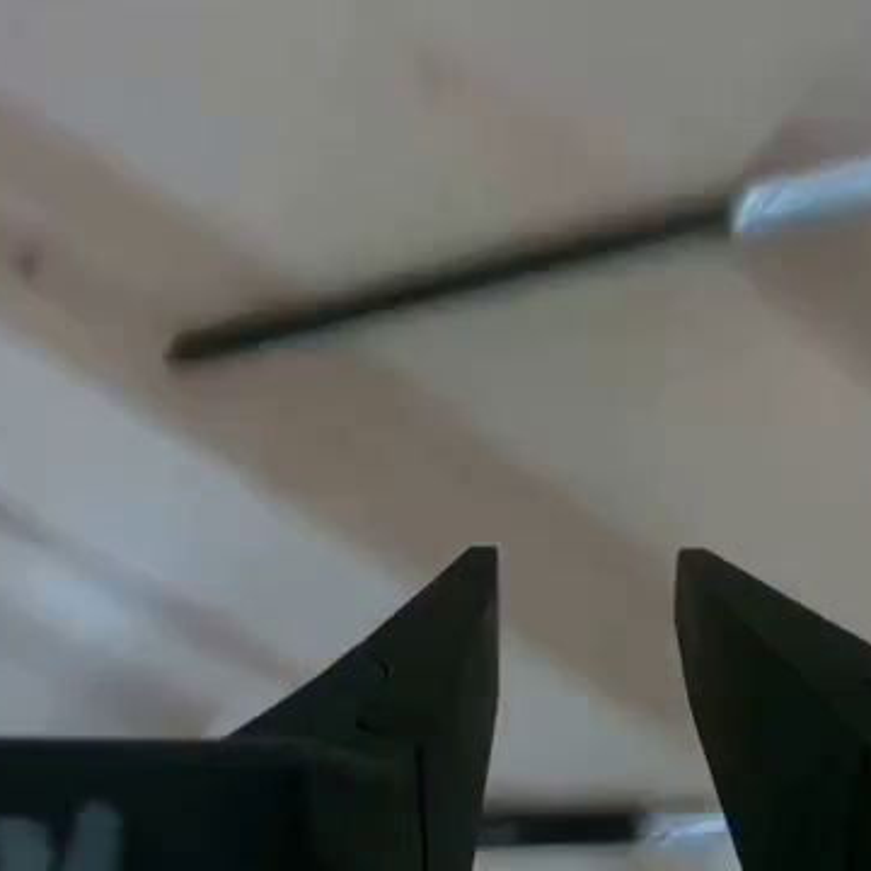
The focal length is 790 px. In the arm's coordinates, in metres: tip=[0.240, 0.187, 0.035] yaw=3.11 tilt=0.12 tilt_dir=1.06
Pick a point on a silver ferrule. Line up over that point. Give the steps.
Silver ferrule: at (860, 185)
Spot straight below the gripper: (582, 424)
Offset right in the image ≈ 0.045 m
Offset up in the image ≈ 0.044 m
Image right, in the arm's axes = (cos(yaw), sin(yaw)) = (cos(3.11), sin(3.11)) = (-1.000, 0.032)
Image up, in the arm's axes = (-sin(yaw), cos(yaw)) = (-0.032, -1.000)
Move = offset right · image right + offset up · image up = 0.045 · (-1.000, 0.032) + 0.044 · (-0.032, -1.000) = (-0.046, -0.043) m
New position = tip + move = (0.240, 0.187) + (-0.046, -0.043) = (0.194, 0.144) m
Distance to move = √((-0.046)² + (-0.043)²) = 0.063 m
Already lined up (within 0.02 m)? 0.063 ≥ 0.02, so no
